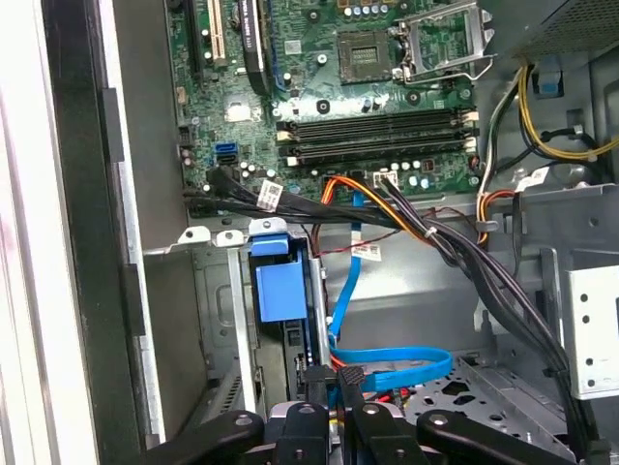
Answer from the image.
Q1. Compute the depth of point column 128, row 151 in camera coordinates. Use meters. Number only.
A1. 0.165

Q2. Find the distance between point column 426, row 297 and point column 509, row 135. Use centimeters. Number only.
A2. 15.6

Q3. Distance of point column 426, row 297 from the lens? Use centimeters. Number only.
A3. 33.7

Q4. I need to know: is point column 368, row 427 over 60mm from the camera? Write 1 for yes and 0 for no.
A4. 1

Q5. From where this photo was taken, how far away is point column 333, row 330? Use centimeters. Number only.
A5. 26.0

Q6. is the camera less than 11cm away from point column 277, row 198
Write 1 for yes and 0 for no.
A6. 0

